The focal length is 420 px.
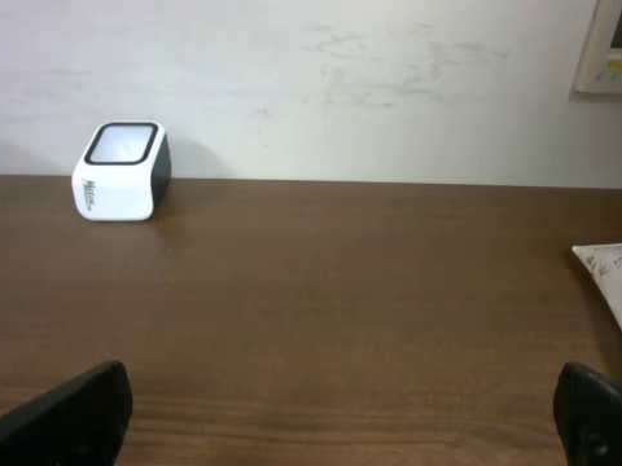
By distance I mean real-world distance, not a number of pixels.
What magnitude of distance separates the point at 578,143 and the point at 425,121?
0.224 metres

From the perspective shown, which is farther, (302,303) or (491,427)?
(302,303)

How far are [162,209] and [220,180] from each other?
10.8 centimetres

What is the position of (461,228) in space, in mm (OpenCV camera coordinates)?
(185, -5, 502)

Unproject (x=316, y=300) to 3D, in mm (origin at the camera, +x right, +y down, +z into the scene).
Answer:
(6, 62, 385)

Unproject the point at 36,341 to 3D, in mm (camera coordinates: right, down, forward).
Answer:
(-218, 86, 348)

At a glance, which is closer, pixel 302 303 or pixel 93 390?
pixel 93 390

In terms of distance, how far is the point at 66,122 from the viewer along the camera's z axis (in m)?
0.605

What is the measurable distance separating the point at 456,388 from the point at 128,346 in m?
0.254

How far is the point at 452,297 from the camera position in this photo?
1.273ft

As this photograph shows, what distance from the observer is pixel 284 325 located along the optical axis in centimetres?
35.8

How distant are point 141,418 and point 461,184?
20.13 inches

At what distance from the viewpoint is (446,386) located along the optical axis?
29.9cm

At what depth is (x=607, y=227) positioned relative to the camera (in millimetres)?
500

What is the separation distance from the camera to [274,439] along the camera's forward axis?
0.267 metres

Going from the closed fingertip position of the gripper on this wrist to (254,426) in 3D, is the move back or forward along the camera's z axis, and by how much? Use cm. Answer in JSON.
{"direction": "forward", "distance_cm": 18.1}

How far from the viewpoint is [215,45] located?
0.545 meters

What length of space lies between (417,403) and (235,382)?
0.429ft

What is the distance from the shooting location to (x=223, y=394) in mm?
299

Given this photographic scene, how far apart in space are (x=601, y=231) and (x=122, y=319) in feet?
1.771

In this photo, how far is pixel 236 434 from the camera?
0.892 ft

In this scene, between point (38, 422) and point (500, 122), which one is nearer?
point (38, 422)

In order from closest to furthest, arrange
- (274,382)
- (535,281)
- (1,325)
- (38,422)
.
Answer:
(38,422) < (274,382) < (1,325) < (535,281)

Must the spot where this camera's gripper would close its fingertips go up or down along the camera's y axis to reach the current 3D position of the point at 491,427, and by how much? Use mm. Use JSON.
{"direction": "down", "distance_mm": 94}

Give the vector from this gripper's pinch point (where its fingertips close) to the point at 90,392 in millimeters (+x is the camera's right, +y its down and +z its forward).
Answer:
(-48, -4, -11)

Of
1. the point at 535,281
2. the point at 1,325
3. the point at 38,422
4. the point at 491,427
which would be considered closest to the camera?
the point at 38,422

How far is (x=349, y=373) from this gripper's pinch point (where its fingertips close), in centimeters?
23.0
